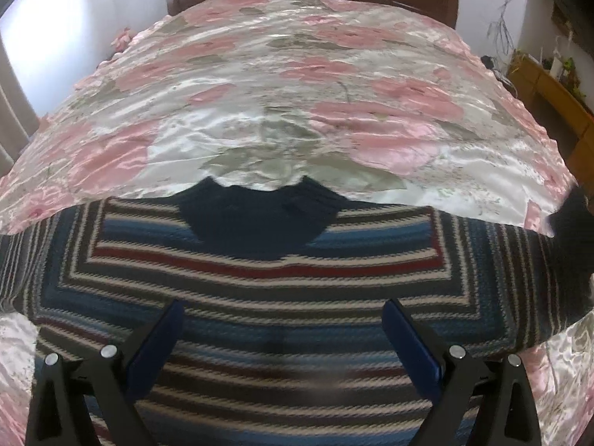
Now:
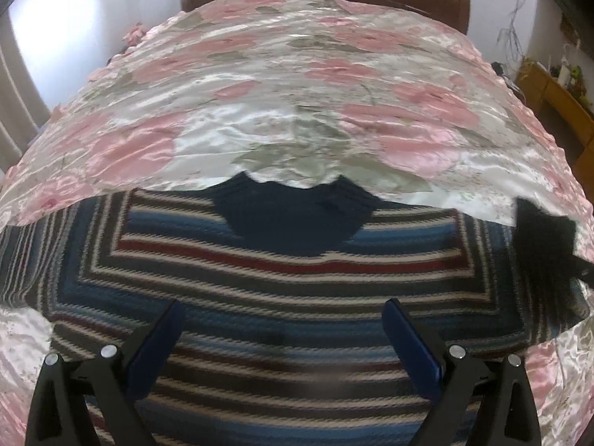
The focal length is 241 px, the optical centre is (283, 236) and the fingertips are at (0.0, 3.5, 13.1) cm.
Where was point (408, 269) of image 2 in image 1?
[376, 272]
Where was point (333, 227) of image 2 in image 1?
[295, 229]
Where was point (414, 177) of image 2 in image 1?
[386, 174]
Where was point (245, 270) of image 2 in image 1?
[205, 275]
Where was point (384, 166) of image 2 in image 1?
[355, 164]
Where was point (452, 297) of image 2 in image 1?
[424, 301]
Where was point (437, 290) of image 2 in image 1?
[408, 293]
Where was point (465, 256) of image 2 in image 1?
[441, 256]
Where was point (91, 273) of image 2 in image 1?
[69, 279]
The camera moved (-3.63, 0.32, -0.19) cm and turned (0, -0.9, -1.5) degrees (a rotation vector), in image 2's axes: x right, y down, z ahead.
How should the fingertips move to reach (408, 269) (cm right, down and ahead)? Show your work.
Same point in image 1: (376, 272)
Lens distortion: too large to triangulate
Estimated depth ≈ 21.8 cm
Right of the camera ≈ 12.7 cm
Down from the camera ≈ 3.4 cm
Offset = (right, down, depth) - fingertips = (12.7, 3.4, 21.8) - (0.0, 3.5, 13.1) = (12.7, -0.1, 8.7) cm
Between the fingers? no
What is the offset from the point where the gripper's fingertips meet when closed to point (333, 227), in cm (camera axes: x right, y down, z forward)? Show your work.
Same point in image 1: (295, 229)
Lens distortion: small
Without the rotation = (295, 229) rotated by (0, 0.9, 1.5) degrees = (299, 229)
Shift in x = 299 - 333 = -34 px
Pixels from centre = 299 - 283 = 16 px
Depth = (focal length × move right - pixels from centre × move ahead) / shift = (241 × (-3.63) - 16 × (-0.19)) / (-34) = (-874.83 - (-3.04)) / (-34) = -871.79 / (-34) = 25.6 cm
Right of the camera = (x - centre x) × depth / focal length = (333 - 283) × 25.6 / 241 = 5.3 cm
Down from the camera = (y - centre y) × depth / focal length = (227 - 236) × 25.6 / 241 = -1.0 cm
Offset = (right, down, depth) - fingertips = (5.3, -1.0, 25.6) - (0.0, 3.5, 13.1) = (5.3, -4.5, 12.5) cm
Between the fingers? no
